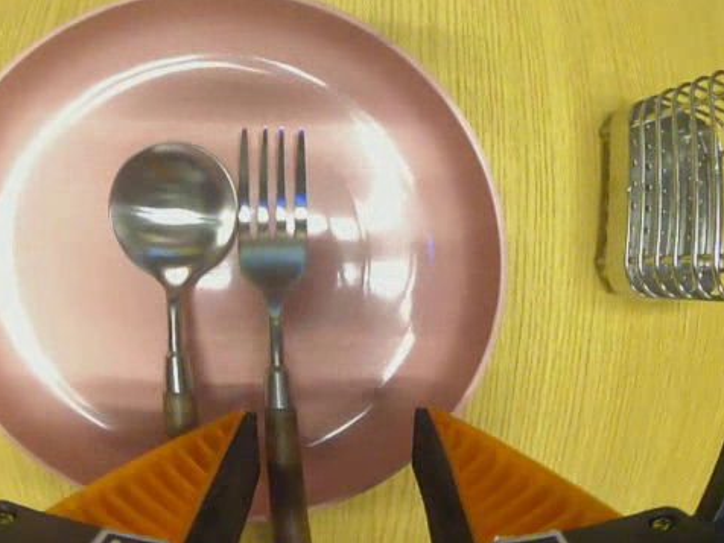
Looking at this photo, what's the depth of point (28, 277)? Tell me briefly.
It's 15.9 centimeters away.
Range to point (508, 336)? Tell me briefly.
The camera is 22.2 centimeters from point (508, 336).
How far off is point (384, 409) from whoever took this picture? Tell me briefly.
19.1 centimeters.
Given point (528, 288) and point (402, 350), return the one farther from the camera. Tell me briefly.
The farther one is point (528, 288).
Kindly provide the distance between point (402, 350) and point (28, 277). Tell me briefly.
roughly 15.2 centimeters
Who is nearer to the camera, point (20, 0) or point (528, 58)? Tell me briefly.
Point (20, 0), it seems.
